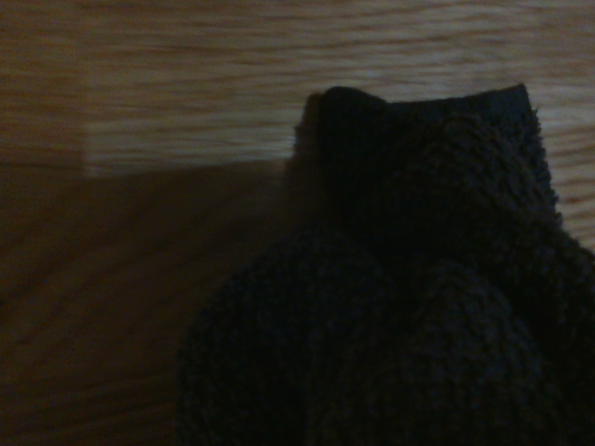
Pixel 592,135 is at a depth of one hundred seventy-nine millimetres.
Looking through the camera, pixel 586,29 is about one hundred seventy-eight millimetres away.
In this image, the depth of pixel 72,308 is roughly one hundred sixty-five millimetres.
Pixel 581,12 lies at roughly one hundred seventy-seven millimetres from the camera.
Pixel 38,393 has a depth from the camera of one hundred sixty-five millimetres.
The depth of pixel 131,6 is one hundred sixty-three millimetres.
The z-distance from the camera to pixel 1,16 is one hundred sixty millimetres.
